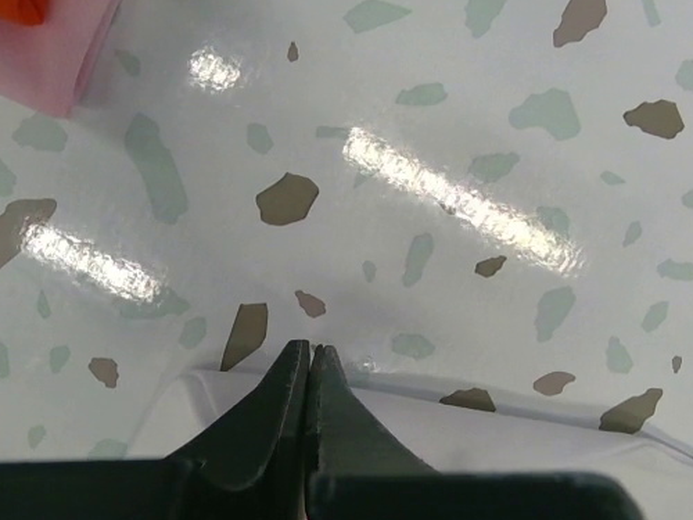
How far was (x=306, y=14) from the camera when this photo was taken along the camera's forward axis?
0.495 ft

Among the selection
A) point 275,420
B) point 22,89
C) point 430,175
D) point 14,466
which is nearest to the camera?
point 14,466

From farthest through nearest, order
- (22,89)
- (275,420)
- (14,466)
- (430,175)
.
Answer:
1. (430,175)
2. (22,89)
3. (275,420)
4. (14,466)

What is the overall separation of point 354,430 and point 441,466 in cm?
11.3

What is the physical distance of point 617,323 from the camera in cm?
18.0

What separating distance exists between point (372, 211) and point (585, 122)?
0.231ft

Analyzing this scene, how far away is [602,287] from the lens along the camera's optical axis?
17.7 cm

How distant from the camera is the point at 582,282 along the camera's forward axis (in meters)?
0.176

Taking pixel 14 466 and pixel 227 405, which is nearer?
pixel 14 466

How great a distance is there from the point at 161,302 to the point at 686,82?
174mm

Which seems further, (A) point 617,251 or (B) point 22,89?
(A) point 617,251

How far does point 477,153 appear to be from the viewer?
164mm

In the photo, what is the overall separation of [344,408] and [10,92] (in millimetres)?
117

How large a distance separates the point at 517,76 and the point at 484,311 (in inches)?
2.85

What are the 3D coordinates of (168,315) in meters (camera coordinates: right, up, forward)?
(-0.055, -0.017, 0.166)

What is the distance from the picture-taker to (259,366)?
6.81 inches

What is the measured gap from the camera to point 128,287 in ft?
0.536

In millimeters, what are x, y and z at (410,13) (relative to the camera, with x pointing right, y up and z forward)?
(18, 70, 153)

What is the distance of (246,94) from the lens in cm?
15.4

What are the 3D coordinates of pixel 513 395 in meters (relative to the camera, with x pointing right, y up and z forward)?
(0.057, -0.046, 0.183)

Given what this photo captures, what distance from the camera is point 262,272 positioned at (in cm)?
16.6

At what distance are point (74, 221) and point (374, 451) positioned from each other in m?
0.123

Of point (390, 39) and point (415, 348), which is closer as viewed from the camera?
point (390, 39)
